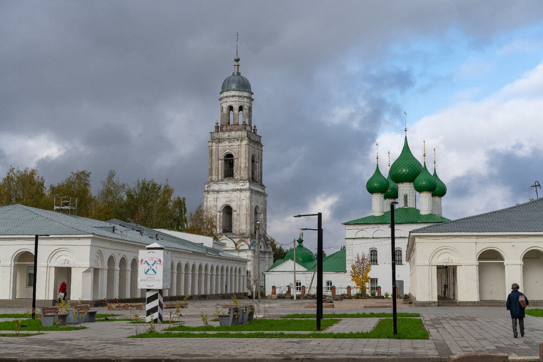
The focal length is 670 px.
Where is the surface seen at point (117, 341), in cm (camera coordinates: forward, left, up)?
(1602, 367, -383)

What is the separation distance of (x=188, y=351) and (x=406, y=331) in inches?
269

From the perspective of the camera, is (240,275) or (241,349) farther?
(240,275)

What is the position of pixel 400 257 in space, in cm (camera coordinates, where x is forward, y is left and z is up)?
(6500, -1246, -738)

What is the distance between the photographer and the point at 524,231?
3447 centimetres

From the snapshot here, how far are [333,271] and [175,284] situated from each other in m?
25.1

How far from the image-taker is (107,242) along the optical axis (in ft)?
125

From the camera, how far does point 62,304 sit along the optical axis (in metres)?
21.3

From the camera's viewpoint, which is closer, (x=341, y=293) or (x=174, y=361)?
(x=174, y=361)

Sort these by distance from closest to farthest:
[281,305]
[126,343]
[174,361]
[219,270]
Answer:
[174,361]
[126,343]
[281,305]
[219,270]

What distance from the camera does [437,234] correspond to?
35.1m

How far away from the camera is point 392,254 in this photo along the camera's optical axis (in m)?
17.2

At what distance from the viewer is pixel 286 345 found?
1483 cm

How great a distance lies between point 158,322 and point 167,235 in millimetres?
37650

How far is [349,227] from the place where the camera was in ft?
220

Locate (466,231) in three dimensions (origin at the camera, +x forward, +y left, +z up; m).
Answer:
(35.06, -10.19, -2.61)

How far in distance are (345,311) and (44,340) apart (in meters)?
17.4

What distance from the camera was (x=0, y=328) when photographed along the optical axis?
19.4m

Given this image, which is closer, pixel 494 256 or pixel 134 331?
pixel 134 331

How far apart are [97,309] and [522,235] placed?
866 inches

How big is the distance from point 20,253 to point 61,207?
10.2m

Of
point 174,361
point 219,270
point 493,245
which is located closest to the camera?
point 174,361

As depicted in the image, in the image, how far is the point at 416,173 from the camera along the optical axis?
68.8 meters
